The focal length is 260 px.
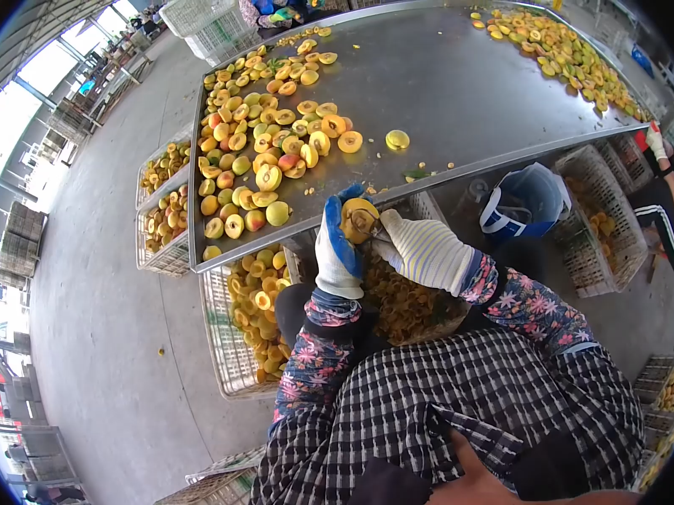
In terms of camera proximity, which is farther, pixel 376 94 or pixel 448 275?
pixel 376 94

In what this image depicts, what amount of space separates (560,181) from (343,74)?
831 millimetres

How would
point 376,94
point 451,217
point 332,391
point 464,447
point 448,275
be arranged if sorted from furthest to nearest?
point 451,217 > point 376,94 > point 332,391 > point 448,275 > point 464,447

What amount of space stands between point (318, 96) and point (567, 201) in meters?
0.924

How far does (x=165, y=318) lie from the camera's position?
1232mm

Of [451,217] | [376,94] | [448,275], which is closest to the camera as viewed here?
[448,275]

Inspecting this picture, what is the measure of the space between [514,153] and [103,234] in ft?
10.233

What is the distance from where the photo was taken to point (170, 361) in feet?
3.684

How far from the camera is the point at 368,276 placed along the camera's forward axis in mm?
931

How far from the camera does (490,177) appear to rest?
0.801 meters

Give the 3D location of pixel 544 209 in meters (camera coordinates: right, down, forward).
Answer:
(0.763, -0.164, 0.723)

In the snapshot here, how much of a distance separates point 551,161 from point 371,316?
2.946 ft

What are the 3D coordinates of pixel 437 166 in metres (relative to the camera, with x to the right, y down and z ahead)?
(0.257, -0.220, 0.607)

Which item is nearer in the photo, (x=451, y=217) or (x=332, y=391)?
(x=332, y=391)

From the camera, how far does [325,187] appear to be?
0.664 m

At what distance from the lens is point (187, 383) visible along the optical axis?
1.066 m

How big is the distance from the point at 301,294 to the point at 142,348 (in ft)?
4.748

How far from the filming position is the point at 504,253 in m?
0.846

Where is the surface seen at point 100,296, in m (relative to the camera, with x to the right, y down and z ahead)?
(-2.065, 0.374, 1.544)

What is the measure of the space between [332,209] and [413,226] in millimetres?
109

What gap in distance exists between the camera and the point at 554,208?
0.665 meters

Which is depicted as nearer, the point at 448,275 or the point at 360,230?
the point at 448,275

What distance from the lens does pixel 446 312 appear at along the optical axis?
2.682ft
